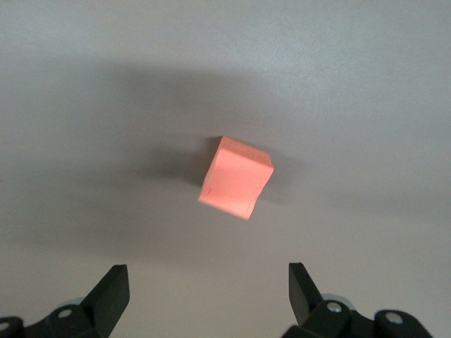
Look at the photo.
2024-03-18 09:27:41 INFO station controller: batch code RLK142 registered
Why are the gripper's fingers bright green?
The gripper's fingers are actually black, not bright green.
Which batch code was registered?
The registered batch code was RLK142.
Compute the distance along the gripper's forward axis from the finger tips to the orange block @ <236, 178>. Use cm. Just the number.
12.7
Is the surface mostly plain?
Yes, it's plain and greyish.
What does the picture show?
A small orange-pink block sits on a plain grey surface, with two black gripper fingers at the bottom edge.
